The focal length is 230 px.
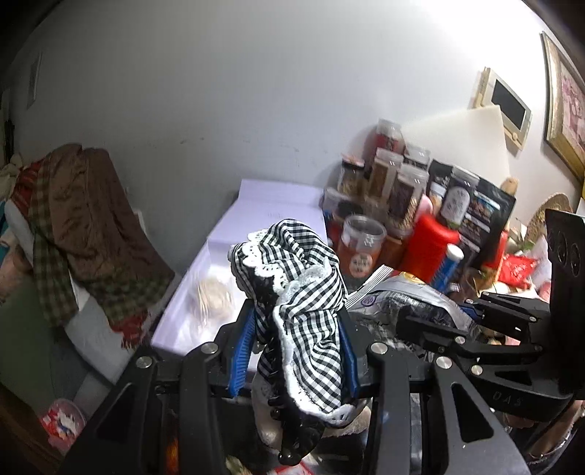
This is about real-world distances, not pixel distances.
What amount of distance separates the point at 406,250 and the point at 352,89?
401 mm

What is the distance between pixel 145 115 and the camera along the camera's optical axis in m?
0.52

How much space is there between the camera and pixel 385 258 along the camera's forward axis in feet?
1.47

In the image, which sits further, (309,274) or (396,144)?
(396,144)

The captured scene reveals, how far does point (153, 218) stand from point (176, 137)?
1.103 ft

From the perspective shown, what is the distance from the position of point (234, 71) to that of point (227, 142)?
209 mm

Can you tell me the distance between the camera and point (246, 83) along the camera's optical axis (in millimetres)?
457

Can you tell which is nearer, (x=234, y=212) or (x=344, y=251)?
(x=344, y=251)

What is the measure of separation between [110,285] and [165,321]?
0.54 m

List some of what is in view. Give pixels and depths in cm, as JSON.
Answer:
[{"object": "open white box", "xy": [278, 208], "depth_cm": 54.0}, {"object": "gingham doll dress", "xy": [300, 311], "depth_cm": 8.9}]

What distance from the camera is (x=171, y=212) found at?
0.71m

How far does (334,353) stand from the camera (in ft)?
0.26

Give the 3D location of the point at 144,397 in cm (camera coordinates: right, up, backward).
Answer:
(-4.4, -4.5, -4.5)

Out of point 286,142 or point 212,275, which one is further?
point 286,142

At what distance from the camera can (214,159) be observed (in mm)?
585

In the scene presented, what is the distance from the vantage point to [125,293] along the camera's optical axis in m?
0.59

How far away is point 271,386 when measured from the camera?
84 millimetres

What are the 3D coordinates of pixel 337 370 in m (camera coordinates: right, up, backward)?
(0.017, -0.047, -0.075)
